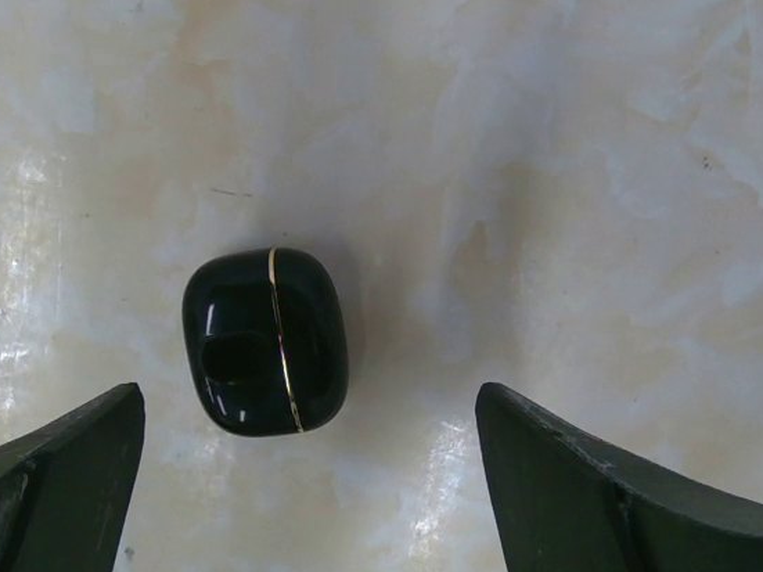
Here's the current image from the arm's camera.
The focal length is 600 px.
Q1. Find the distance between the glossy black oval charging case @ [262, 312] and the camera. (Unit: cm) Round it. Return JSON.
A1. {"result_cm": 16}

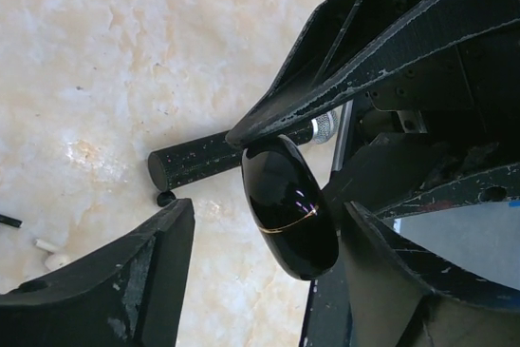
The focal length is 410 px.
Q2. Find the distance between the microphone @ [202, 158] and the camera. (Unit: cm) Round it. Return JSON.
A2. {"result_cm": 39}

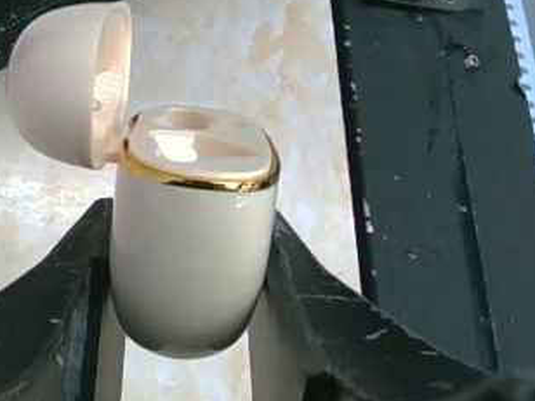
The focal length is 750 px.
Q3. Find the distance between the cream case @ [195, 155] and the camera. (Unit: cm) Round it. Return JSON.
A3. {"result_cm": 10}

